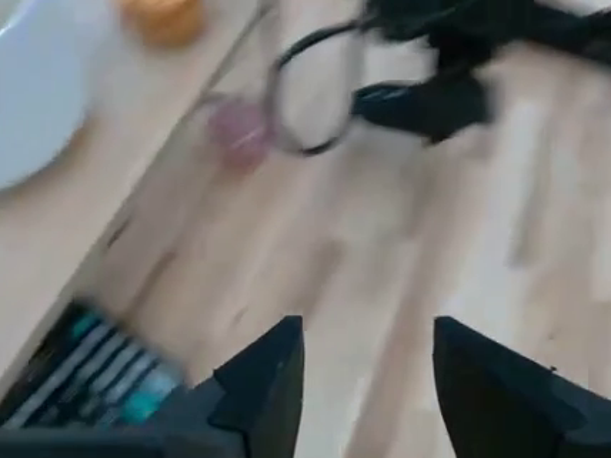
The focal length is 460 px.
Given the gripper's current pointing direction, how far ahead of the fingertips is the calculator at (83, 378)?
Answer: 20.4 cm
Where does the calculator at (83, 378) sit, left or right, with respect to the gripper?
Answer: left
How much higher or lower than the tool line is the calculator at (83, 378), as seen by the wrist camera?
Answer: 15.1 cm down
